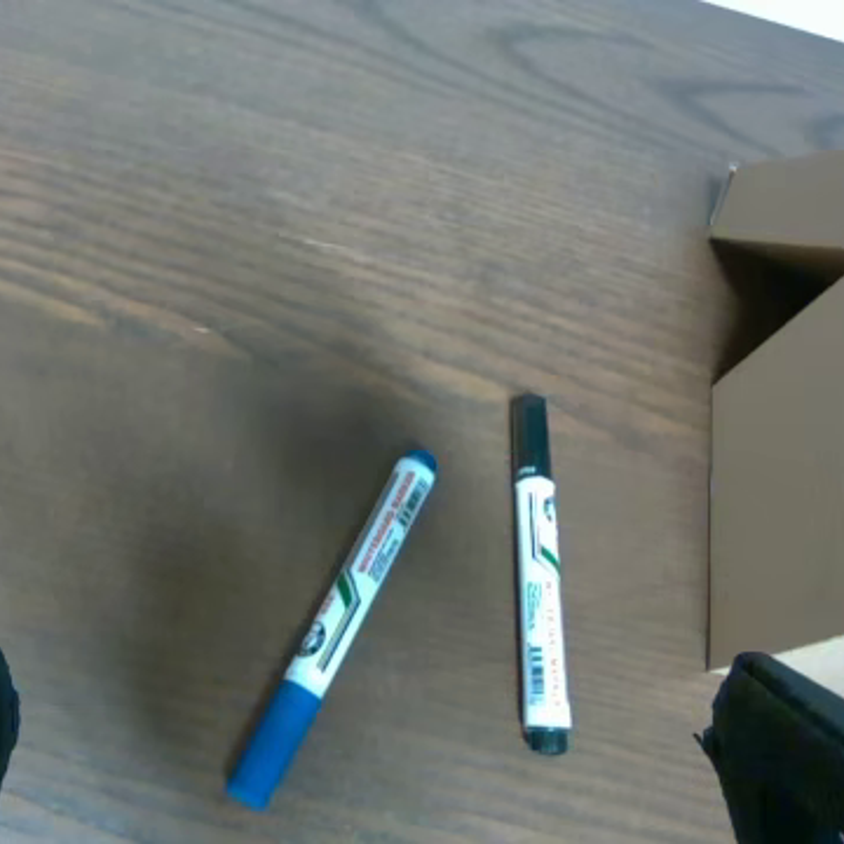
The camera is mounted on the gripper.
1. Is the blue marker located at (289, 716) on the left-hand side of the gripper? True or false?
True
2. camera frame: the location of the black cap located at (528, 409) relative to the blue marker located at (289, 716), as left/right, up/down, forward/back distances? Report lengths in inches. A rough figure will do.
Right: 4 inches, up: 4 inches and forward: 3 inches
